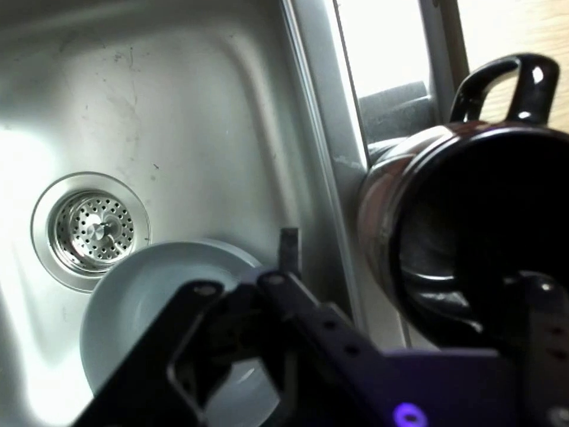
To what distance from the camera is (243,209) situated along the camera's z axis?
406mm

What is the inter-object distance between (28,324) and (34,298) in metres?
0.027

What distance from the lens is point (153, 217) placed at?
0.412 meters

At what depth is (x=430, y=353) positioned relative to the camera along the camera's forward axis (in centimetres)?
9.7

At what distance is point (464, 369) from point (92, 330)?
1.110ft

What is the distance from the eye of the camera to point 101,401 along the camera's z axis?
0.080m

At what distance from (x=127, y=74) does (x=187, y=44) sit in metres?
0.062

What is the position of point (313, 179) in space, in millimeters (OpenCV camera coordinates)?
(27, -30, 392)

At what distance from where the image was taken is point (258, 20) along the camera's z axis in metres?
0.376

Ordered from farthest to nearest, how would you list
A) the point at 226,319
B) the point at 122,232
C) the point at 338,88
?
the point at 122,232, the point at 338,88, the point at 226,319

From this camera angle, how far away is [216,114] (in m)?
0.396

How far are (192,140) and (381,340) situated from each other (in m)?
0.242

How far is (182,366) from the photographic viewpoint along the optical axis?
0.294 ft

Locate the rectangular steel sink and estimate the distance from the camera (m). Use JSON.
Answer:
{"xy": [186, 130], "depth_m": 0.400}

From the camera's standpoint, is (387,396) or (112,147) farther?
(112,147)

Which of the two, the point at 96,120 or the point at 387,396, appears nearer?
the point at 387,396

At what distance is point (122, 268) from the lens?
0.366 meters

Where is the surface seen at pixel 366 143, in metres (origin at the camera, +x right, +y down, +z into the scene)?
(0.049, -0.042, 0.259)
